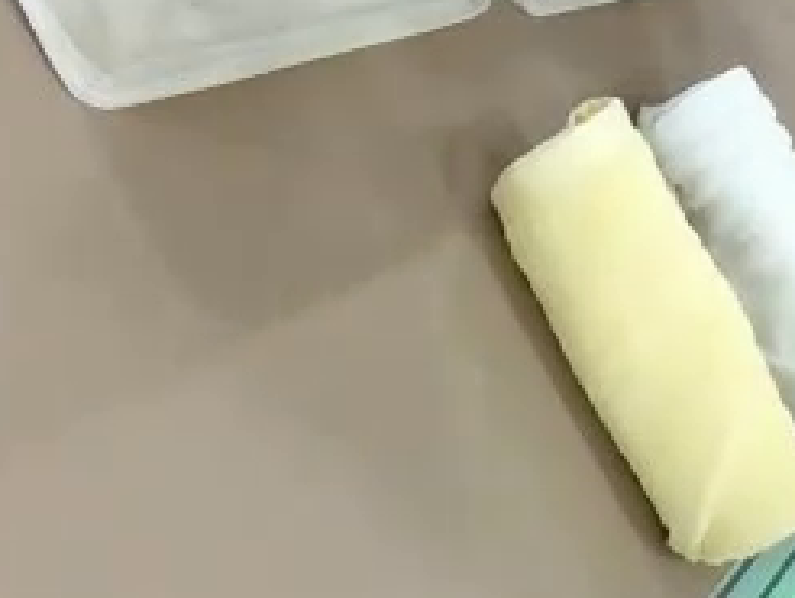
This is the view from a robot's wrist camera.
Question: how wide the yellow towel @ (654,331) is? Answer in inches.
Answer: 3.1 in

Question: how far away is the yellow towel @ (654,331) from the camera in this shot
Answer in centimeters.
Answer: 51.7 cm

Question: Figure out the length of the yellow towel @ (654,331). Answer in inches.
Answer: 8.2 in

